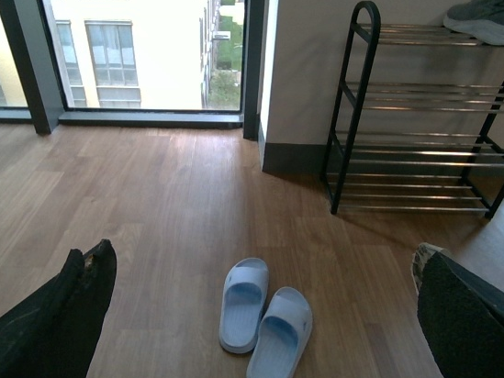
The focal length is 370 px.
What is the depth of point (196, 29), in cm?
144.7
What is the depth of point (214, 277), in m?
0.795
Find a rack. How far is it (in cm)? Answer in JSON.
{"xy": [433, 189], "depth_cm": 108.0}
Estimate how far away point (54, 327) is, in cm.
7.0
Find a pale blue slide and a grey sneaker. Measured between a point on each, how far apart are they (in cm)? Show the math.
Pale blue slide: pixel (248, 278), depth ≈ 74.7 cm
Grey sneaker: pixel (490, 16), depth ≈ 74.6 cm
Offset across the image ≈ 73.3 cm
Depth offset = 74.7 - 74.6 = 0.1 cm
Distance = √(offset across the image² + depth offset²) = √(73.3² + 0.1²) = 73.3 cm
